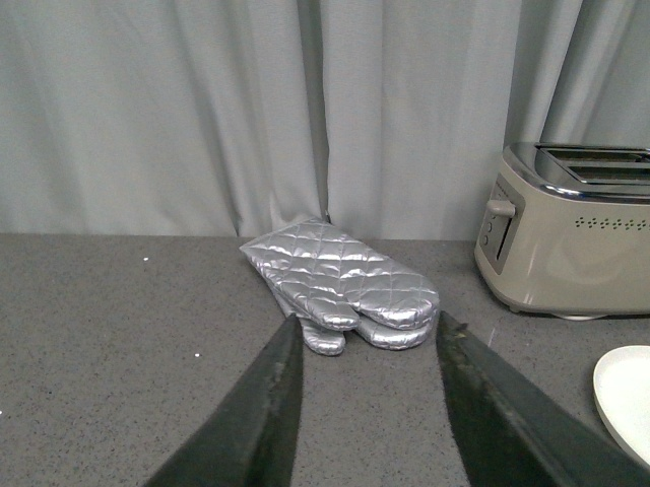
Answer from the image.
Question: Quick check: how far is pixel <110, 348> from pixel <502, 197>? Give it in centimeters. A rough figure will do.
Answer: My estimate is 51 centimeters.

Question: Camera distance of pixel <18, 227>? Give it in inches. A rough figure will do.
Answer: Maybe 26 inches.

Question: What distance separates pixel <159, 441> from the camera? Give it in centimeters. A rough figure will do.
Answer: Roughly 37 centimeters from the viewpoint.

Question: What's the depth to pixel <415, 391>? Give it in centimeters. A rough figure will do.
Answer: It's roughly 42 centimeters from the lens.

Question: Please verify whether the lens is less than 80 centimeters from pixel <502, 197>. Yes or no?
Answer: Yes

